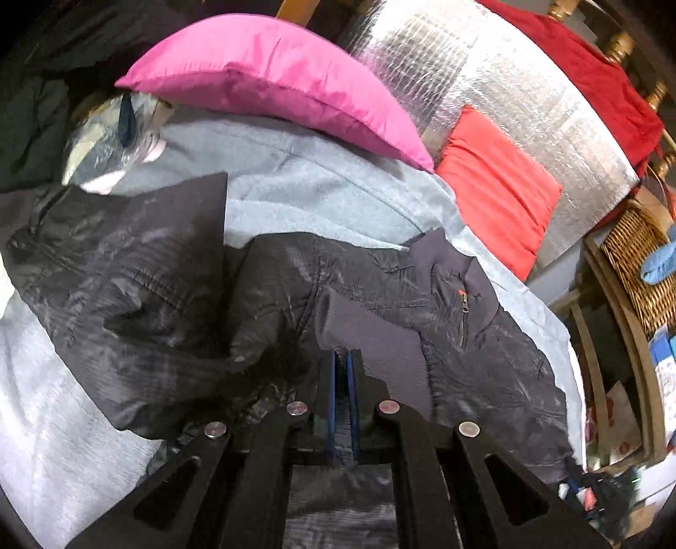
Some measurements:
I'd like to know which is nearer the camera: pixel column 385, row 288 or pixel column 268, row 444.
pixel column 268, row 444
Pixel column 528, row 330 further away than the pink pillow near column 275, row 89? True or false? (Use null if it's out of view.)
True.
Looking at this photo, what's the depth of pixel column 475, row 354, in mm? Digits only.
271
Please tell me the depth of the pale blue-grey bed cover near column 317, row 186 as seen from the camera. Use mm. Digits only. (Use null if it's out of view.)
310
